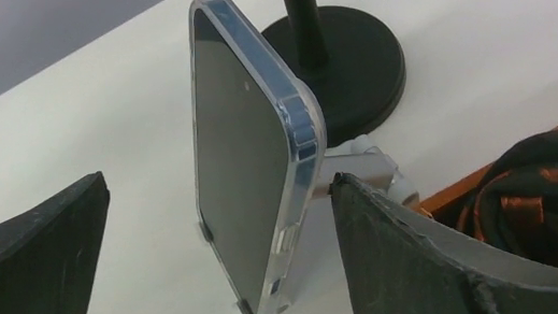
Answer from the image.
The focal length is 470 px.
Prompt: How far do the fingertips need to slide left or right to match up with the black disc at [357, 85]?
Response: Right 8.6 centimetres

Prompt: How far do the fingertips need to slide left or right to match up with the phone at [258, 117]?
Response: Right 1.2 centimetres

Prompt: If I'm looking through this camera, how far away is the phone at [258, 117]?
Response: Approx. 13.7 centimetres

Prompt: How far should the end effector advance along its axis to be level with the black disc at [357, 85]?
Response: Approx. 12.5 centimetres

